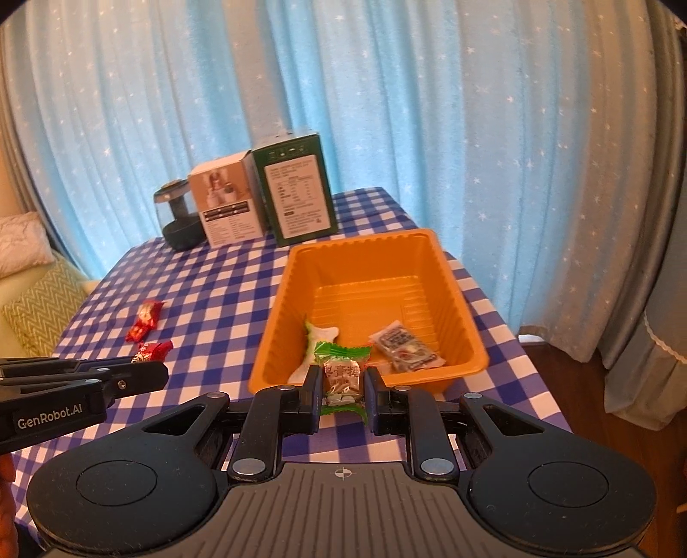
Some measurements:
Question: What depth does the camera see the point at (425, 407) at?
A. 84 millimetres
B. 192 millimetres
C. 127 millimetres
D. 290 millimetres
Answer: A

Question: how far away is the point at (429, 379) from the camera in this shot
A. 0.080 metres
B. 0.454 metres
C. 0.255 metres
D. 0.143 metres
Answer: C

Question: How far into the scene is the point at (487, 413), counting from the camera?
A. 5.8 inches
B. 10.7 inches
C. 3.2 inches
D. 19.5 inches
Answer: C

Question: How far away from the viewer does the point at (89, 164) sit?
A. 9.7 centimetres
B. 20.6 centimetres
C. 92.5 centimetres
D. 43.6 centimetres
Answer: C

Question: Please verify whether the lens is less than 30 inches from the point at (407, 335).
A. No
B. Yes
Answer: B

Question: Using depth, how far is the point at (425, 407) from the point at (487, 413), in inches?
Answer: 0.7 inches

